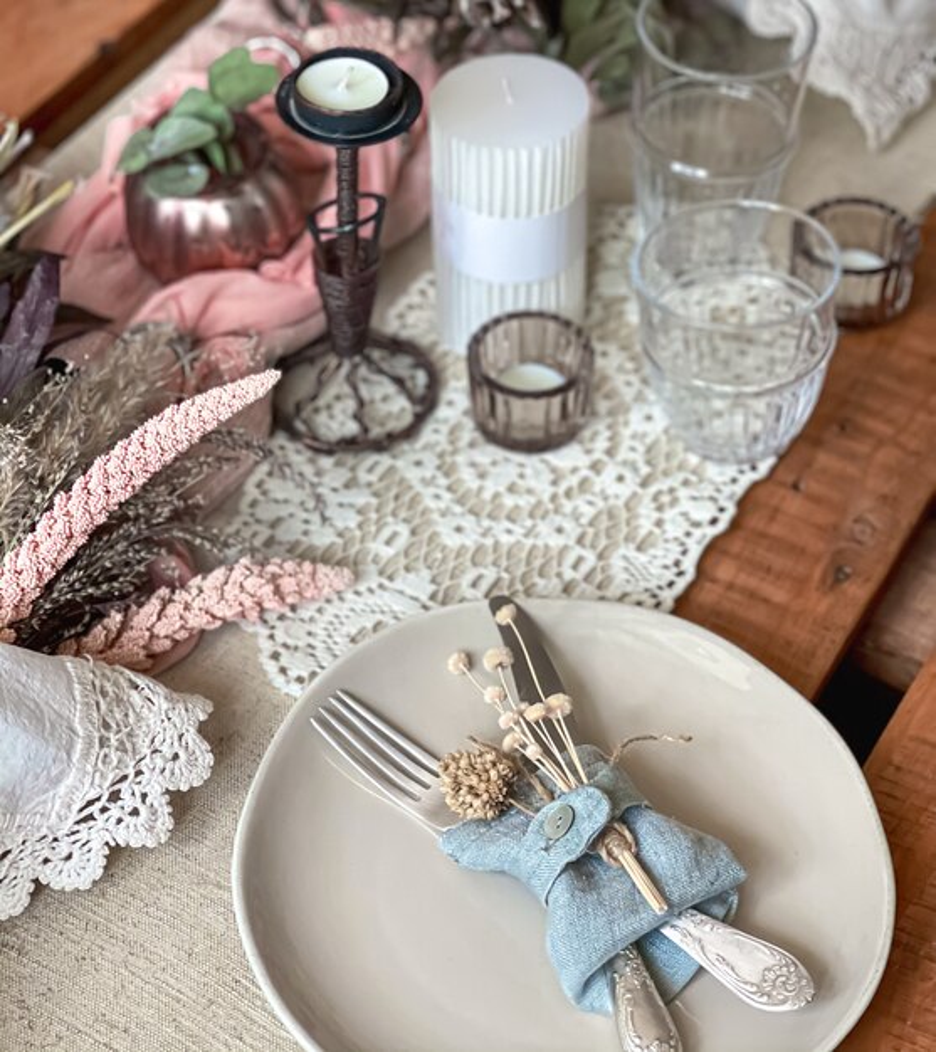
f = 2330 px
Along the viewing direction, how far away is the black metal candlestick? 0.935 m
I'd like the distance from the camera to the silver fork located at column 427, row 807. 0.841 m
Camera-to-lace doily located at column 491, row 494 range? 0.967 m
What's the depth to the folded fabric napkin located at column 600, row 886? 0.793 m
